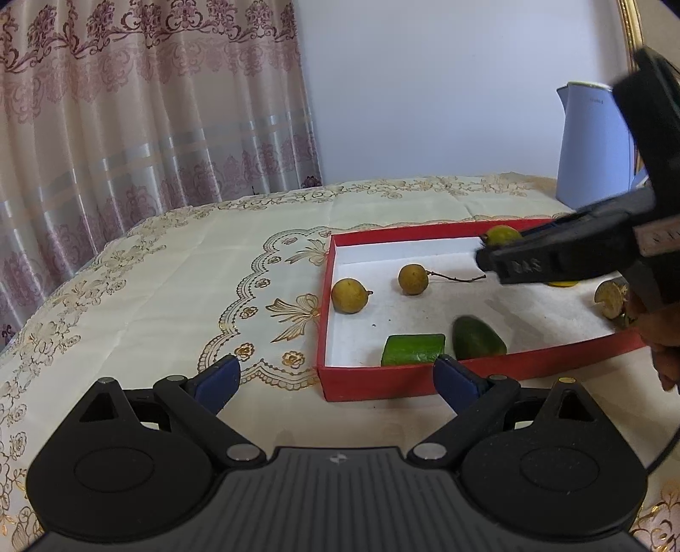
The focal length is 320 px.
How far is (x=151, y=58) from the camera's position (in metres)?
0.661

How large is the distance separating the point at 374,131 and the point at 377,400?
1.204 m

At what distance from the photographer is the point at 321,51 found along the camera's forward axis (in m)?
1.052

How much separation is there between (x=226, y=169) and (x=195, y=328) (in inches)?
32.30

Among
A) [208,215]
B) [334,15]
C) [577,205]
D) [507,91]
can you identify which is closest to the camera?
[577,205]

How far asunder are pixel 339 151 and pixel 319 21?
0.595m

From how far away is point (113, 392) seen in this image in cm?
7.5

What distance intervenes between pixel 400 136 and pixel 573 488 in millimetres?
1284

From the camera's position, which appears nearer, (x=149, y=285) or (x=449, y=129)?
(x=149, y=285)

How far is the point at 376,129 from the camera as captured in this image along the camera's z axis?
45.99 inches

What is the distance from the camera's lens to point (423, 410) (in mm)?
182

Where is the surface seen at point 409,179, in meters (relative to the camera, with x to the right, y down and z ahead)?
(0.144, -0.207, 0.609)

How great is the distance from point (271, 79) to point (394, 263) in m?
1.108

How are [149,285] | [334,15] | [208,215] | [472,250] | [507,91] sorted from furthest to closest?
[334,15], [507,91], [208,215], [149,285], [472,250]

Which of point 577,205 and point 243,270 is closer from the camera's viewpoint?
point 243,270

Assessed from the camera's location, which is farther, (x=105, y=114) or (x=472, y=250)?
(x=105, y=114)

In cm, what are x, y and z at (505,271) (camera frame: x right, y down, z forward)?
(9.3, -0.6, 16.0)

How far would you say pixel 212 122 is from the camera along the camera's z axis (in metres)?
0.866

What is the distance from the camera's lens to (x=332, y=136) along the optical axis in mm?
1259

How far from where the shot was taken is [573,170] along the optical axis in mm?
413

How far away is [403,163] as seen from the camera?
1.204 m

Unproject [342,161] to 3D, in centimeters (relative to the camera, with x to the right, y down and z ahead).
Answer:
(2.0, -51.9, 130.4)

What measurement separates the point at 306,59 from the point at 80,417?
141.7 cm
